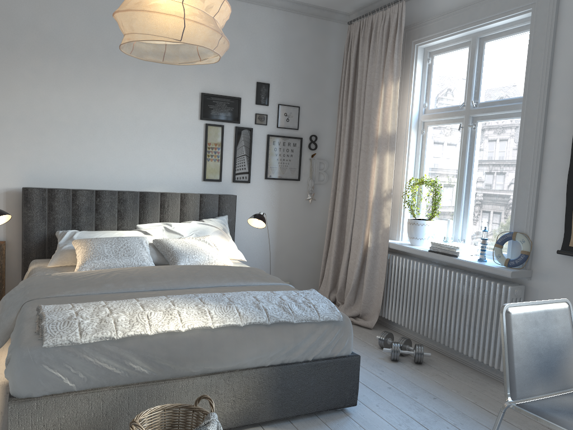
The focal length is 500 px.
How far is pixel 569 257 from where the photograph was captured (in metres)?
2.85

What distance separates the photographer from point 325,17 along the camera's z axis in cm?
473

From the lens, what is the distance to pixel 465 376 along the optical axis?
10.7 feet

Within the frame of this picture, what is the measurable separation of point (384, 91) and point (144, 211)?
218 cm

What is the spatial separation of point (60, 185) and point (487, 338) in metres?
3.32

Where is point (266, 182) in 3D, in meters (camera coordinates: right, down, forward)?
(-0.19, -0.39, 4.68)

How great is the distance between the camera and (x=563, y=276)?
288cm

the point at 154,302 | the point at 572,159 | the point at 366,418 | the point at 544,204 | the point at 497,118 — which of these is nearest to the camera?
the point at 154,302

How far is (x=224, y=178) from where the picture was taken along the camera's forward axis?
14.7 feet

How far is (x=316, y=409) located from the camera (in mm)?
2557

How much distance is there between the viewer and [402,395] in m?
2.92

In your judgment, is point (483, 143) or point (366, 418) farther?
point (483, 143)

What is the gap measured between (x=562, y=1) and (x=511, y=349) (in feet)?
7.12

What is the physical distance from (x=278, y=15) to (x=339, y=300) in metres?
2.66

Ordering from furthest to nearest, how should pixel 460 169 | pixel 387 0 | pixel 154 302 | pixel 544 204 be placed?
pixel 387 0 > pixel 460 169 > pixel 544 204 > pixel 154 302

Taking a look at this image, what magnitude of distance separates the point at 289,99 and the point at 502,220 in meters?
2.25

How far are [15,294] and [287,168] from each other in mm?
2647

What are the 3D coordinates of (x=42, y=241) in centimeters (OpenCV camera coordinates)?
(-184, 13, 375)

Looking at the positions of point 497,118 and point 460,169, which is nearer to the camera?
point 497,118

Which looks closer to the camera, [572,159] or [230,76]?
[572,159]

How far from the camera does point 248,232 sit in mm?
4657

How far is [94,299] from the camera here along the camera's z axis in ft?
8.47

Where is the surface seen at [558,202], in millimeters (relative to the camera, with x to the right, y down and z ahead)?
(1600, -124, 2916)
